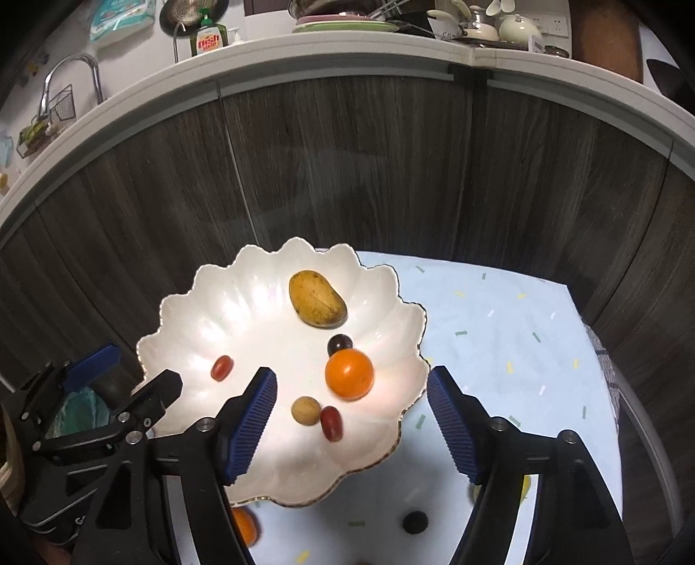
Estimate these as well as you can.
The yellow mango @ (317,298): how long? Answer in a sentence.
Taking its longest dimension, the yellow mango @ (317,298) measures about 0.075 meters.
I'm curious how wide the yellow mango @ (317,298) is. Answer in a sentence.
In reality, the yellow mango @ (317,298) is 0.049 meters wide.
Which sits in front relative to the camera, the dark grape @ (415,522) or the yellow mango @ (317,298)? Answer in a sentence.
Between the dark grape @ (415,522) and the yellow mango @ (317,298), the lens is nearest to the dark grape.
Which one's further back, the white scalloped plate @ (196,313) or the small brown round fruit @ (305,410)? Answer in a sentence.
Comparing the white scalloped plate @ (196,313) with the small brown round fruit @ (305,410), the object at greater depth is the white scalloped plate.
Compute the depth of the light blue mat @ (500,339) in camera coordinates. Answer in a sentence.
Looking through the camera, the light blue mat @ (500,339) is about 0.273 meters away.
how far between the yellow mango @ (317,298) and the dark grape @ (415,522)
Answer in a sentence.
The 3D distance between the yellow mango @ (317,298) and the dark grape @ (415,522) comes to 0.235 meters.
